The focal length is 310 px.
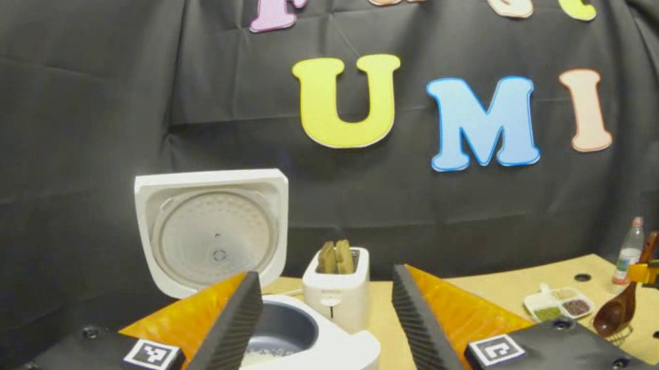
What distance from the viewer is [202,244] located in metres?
0.49

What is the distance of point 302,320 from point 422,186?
58.0 cm

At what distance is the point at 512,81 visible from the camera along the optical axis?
793 mm

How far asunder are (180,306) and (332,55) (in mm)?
1001

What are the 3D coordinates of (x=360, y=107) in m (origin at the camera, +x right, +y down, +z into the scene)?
(0.100, -0.277, 0.930)

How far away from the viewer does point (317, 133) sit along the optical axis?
95.6cm

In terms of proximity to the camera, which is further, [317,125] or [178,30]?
[178,30]

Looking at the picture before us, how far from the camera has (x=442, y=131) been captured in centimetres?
87.0

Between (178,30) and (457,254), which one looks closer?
(457,254)

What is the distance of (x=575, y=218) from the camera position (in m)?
0.73

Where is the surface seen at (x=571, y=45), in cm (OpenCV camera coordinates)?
(86.3, -50.3, 70.3)

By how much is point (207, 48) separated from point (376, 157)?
0.84 m

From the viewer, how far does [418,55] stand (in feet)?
2.87

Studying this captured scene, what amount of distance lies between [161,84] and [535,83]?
1.38m

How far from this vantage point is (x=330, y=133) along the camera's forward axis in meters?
0.95

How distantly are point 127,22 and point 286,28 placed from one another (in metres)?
0.63

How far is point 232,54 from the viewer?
3.362 feet

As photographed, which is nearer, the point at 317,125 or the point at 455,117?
the point at 455,117

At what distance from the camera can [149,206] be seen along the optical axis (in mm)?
409

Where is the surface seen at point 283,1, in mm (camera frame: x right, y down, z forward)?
(-181, -805, 976)

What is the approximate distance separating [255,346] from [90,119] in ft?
2.85
